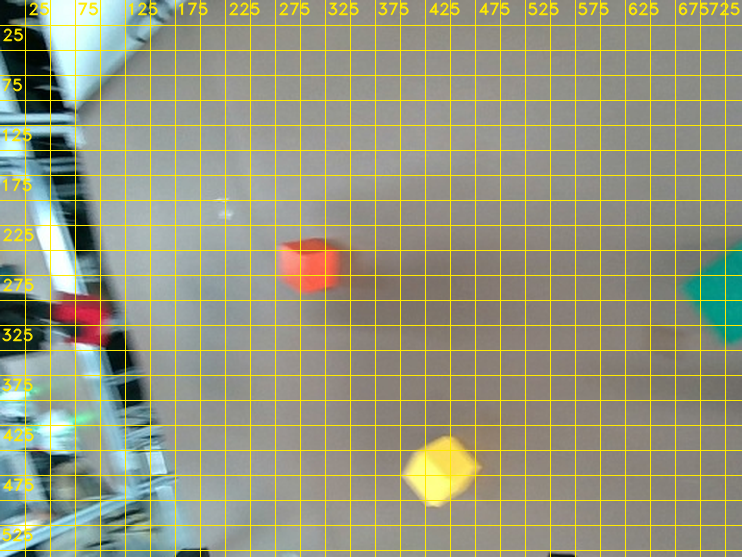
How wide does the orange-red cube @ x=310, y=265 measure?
0.082 m
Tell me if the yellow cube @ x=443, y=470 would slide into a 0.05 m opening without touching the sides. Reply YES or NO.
NO
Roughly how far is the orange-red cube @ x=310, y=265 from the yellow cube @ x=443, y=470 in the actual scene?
0.293 m
